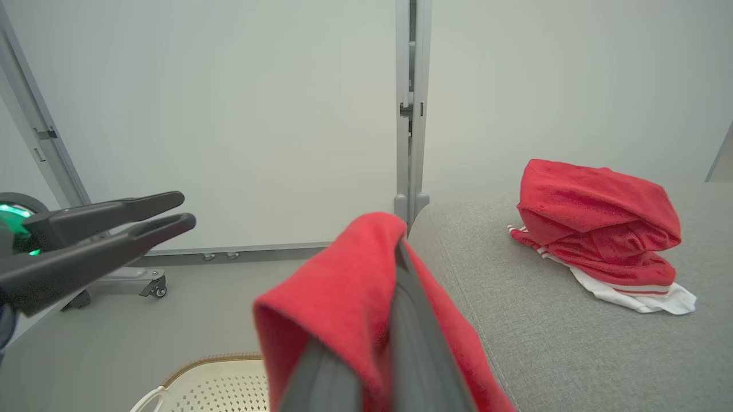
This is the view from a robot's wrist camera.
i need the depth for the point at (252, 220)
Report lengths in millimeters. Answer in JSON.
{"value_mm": 889}
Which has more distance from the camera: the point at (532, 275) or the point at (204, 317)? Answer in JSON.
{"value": "point at (204, 317)"}
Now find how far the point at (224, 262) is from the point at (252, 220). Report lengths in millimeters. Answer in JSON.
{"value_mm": 223}
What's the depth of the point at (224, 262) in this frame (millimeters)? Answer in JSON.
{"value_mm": 978}
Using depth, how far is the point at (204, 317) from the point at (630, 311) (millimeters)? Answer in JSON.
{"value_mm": 885}
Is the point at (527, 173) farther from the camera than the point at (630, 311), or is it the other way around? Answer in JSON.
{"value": "point at (527, 173)"}
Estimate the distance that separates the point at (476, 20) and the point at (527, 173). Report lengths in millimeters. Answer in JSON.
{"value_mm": 521}
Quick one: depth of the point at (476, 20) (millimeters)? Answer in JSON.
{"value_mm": 663}
